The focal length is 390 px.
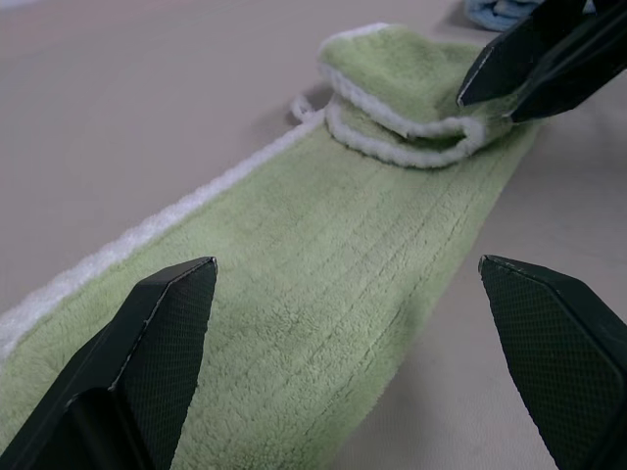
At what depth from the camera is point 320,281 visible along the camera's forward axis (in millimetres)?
154

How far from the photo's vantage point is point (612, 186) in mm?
211

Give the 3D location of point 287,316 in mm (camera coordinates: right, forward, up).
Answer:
(-10, 142, -29)

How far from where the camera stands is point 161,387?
6.8 cm

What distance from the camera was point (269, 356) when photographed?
0.430ft

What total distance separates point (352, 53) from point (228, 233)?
13.6cm

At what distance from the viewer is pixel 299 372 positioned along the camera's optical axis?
129 mm

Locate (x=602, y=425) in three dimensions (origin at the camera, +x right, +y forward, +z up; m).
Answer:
(0.045, 0.060, -0.030)

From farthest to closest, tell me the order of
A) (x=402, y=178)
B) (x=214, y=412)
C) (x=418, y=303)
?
(x=402, y=178) > (x=418, y=303) > (x=214, y=412)

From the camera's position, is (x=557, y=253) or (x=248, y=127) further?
(x=248, y=127)

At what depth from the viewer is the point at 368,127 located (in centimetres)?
22.4

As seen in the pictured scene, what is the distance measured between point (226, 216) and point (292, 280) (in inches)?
2.12

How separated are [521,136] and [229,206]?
0.179 meters

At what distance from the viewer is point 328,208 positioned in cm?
18.7

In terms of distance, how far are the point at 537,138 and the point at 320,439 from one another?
224 millimetres

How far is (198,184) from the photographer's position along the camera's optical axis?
20.6cm

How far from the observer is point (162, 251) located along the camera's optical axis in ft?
0.555

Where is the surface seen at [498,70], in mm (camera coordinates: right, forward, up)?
(91, 188, 82)

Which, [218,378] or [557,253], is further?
[557,253]

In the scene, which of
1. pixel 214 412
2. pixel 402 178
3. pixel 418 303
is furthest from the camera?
pixel 402 178

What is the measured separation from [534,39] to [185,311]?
0.686 feet

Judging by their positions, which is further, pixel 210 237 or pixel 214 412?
pixel 210 237

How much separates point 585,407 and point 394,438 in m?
0.071
